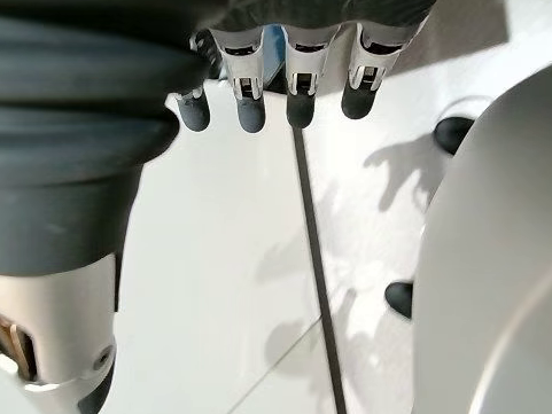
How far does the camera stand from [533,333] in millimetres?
94

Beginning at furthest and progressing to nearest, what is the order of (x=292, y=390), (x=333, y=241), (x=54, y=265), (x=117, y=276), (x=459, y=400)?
(x=333, y=241), (x=292, y=390), (x=459, y=400), (x=117, y=276), (x=54, y=265)

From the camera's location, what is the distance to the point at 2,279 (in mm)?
56

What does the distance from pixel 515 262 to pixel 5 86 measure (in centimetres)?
11.4

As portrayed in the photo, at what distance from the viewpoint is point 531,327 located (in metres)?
0.094

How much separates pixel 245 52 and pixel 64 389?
12.2cm

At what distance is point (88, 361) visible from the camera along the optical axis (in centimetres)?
7.1

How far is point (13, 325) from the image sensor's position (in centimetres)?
6.0

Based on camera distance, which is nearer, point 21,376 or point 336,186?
point 21,376

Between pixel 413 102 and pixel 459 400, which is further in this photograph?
pixel 413 102

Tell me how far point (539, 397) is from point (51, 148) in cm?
12.2

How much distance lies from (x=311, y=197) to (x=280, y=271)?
22.7 centimetres

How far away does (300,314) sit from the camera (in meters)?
0.622

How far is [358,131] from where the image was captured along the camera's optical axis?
2.274ft

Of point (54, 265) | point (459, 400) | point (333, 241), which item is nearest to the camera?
point (54, 265)

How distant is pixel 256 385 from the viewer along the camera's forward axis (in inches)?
19.33

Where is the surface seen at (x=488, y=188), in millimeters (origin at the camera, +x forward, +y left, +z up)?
(108, -59, 5)

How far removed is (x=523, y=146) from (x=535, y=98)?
20mm

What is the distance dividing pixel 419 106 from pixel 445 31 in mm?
114

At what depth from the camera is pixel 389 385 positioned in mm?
743

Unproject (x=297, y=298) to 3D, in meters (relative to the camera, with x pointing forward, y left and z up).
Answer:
(0.625, -0.037, -0.159)

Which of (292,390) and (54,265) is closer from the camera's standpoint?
(54,265)

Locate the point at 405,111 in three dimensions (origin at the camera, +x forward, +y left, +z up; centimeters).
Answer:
(64.9, -22.0, 16.2)
